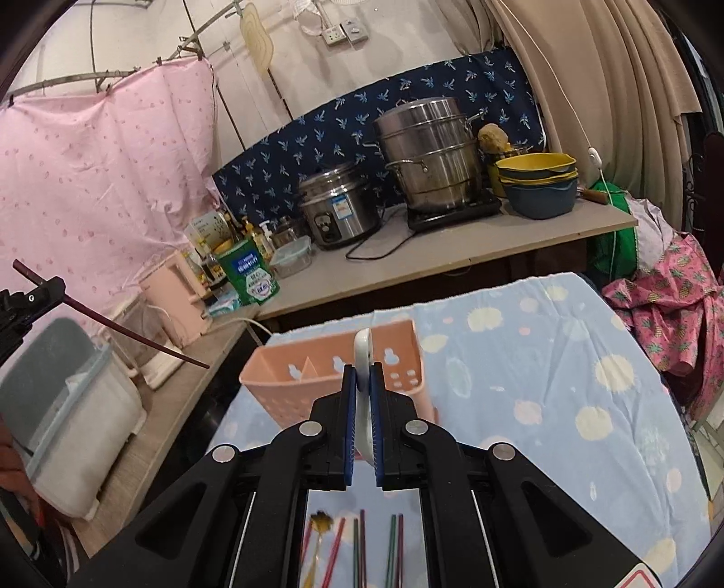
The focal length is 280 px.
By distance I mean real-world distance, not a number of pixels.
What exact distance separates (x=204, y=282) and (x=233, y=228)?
0.892ft

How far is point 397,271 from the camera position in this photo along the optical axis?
25.32 inches

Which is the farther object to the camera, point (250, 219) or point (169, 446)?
point (250, 219)

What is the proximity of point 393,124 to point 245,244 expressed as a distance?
0.524 m

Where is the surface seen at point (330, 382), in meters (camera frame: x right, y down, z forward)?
(-0.029, 0.067, 0.233)

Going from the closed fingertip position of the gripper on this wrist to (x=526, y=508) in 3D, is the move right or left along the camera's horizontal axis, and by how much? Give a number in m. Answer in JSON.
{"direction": "right", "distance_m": 0.033}

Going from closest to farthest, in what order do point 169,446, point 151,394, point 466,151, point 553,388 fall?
point 553,388 < point 169,446 < point 151,394 < point 466,151

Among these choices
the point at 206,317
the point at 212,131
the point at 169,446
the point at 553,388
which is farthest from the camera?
the point at 212,131

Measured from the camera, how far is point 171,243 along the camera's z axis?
2.960ft

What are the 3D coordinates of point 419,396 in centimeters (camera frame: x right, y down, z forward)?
(5.1, 8.5, 24.5)

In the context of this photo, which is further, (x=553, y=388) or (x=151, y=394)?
(x=151, y=394)

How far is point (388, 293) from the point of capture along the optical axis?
26.66 inches

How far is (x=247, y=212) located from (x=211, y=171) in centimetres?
29.5

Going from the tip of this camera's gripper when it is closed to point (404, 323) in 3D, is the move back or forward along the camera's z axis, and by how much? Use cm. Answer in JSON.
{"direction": "forward", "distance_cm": 13.8}

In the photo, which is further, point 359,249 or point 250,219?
point 250,219

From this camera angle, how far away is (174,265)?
0.647m

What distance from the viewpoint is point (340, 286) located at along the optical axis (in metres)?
0.691

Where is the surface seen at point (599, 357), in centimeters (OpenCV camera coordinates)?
(31.5, 7.1, 27.1)

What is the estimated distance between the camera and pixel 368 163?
102.9cm

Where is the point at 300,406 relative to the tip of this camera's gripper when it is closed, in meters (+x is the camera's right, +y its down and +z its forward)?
(-0.065, 0.066, 0.134)

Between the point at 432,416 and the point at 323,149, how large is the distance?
107.1cm

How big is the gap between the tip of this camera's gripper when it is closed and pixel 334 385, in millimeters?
114

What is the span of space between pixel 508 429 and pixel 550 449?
0.057m

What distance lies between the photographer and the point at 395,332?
0.899 ft

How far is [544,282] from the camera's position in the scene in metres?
0.442

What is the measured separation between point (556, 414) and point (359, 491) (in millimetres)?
242

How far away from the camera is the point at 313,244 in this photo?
3.685 feet
